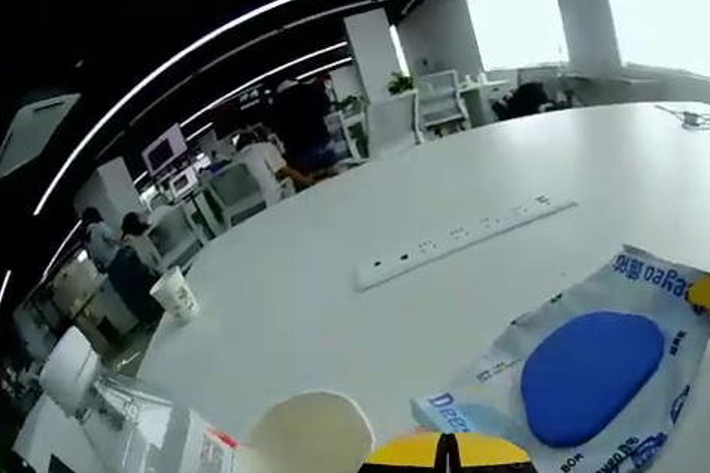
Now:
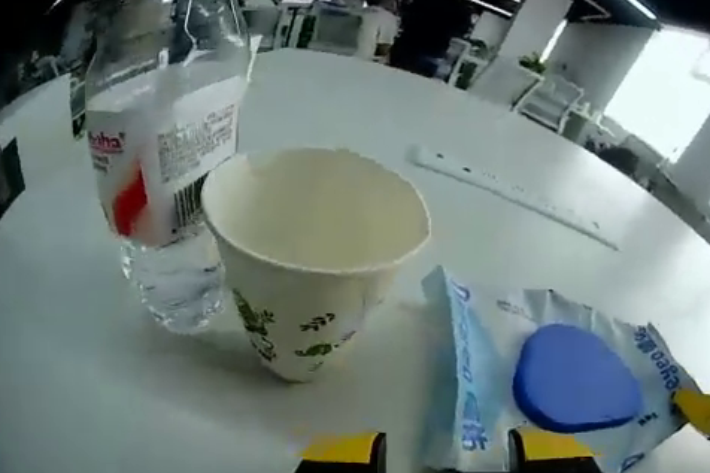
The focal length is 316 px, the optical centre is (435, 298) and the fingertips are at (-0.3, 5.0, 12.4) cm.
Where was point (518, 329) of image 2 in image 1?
[508, 382]
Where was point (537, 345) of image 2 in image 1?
[529, 380]
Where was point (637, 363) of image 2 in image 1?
[635, 296]
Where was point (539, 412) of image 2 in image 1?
[562, 439]
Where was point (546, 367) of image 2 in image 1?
[547, 393]
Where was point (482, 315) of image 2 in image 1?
[474, 399]
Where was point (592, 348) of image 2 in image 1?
[584, 328]
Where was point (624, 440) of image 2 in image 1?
[664, 385]
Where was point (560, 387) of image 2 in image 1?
[569, 398]
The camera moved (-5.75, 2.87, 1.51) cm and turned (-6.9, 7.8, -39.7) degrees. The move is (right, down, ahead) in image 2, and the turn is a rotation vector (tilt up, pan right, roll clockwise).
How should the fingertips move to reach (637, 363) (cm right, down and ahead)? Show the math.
In image 1: (635, 296)
Lens distortion: too large to triangulate
Depth by eye: about 20.3 cm
Right of the camera: about 15.5 cm
Down from the camera: about 5.0 cm
From the fingertips = (right, down, depth) - fingertips = (15.5, 5.0, 20.3) - (-0.3, 5.0, 12.4) = (15.8, 0.0, 7.9) cm
Between the fingers? no
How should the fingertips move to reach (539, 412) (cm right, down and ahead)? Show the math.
In image 1: (562, 439)
Lens distortion: significant, but it mostly cancels in the depth
With the camera's turn undone = (562, 439) rotated by (6.9, -7.8, 39.7) degrees = (416, 426)
Shift in x = 416 - 539 = -123 px
Pixels from centre = 416 - 435 = -19 px
Depth = (focal length * move right - pixels from centre * move ahead) / shift = (316 * (-5.75) - (-19) * 1.51) / (-123) = (-1817 - (-28.69)) / (-123) = -1788.31 / (-123) = 14.5 cm
Right of the camera: about 5.2 cm
Down from the camera: about 5.7 cm
From the fingertips = (right, down, depth) - fingertips = (5.2, 5.7, 14.5) - (-0.3, 5.0, 12.4) = (5.5, 0.7, 2.1) cm
Between the fingers? no
